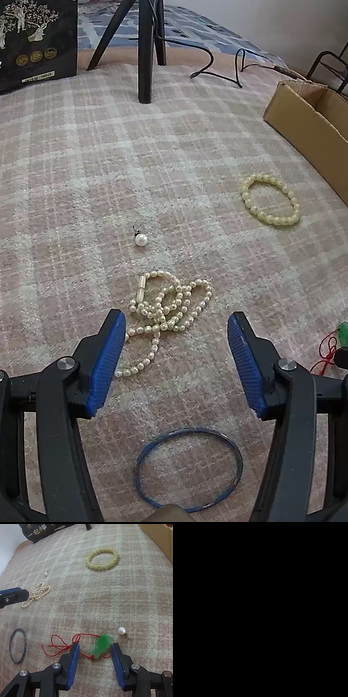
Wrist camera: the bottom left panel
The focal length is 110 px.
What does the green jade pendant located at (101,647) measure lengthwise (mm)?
31 mm.
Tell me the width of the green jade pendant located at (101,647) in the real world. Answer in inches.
0.6 in.
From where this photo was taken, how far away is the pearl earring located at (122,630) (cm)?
12.0 cm.
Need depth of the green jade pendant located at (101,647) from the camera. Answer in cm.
12.2 cm.
